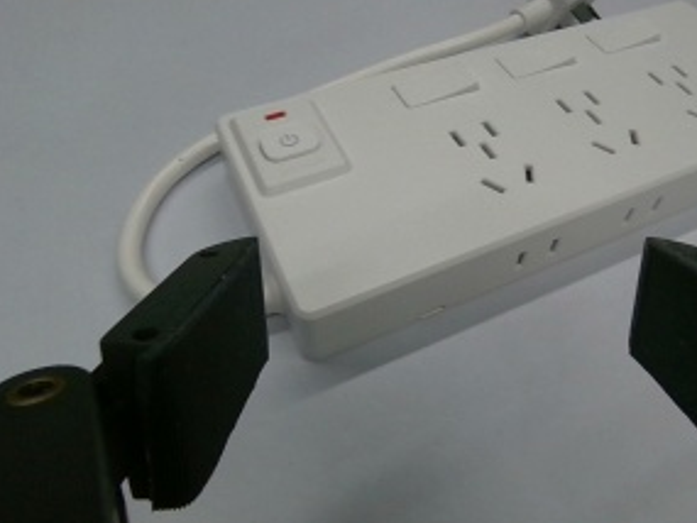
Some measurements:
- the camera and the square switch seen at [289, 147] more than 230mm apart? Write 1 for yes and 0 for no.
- 0
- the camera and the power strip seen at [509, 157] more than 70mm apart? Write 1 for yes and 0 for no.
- 1
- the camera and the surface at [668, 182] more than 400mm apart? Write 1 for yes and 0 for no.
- 0
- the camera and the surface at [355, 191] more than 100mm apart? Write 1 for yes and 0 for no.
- 1
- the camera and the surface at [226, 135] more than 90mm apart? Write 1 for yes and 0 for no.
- 1
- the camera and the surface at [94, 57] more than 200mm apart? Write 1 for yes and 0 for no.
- 1
